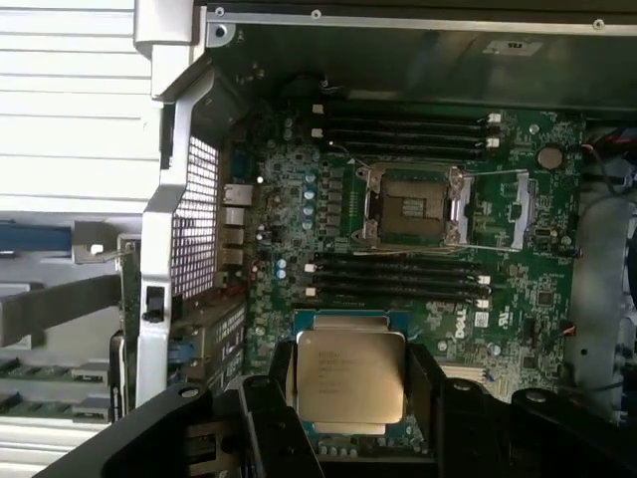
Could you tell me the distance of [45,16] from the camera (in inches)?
15.02

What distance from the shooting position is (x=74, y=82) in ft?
1.256

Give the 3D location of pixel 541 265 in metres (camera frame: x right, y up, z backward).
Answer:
(0.198, -0.019, -0.343)

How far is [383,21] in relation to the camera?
7.73 inches

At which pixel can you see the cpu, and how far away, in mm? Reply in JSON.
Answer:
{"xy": [351, 375], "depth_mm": 137}

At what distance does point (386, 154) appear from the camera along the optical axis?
0.345 m

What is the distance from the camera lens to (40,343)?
1.276ft

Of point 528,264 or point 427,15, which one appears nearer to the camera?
point 427,15

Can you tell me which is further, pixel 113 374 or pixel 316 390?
pixel 113 374

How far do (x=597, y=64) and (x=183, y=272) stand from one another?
285mm

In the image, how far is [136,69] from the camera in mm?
377

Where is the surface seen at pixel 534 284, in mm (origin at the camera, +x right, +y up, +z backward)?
(193, -36, -345)

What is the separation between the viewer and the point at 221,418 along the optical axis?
0.095 metres

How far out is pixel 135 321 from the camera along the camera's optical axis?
12.59 inches

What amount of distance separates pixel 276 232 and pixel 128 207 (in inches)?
6.09

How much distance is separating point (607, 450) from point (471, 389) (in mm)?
30

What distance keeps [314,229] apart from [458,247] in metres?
0.128

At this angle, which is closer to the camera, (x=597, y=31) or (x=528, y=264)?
(x=597, y=31)
